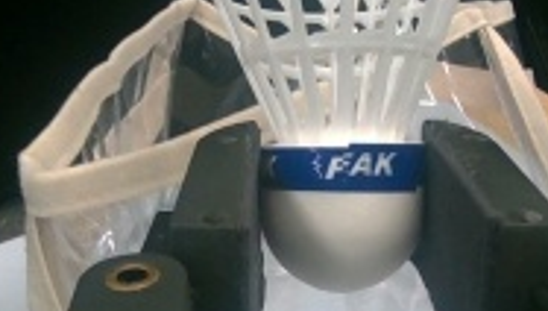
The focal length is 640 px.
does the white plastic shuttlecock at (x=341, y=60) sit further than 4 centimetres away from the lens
yes
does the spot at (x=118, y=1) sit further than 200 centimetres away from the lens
no
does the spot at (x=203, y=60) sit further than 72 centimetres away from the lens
no
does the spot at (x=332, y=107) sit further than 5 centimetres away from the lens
yes
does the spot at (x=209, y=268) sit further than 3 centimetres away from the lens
yes
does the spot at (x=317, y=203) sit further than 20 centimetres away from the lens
no
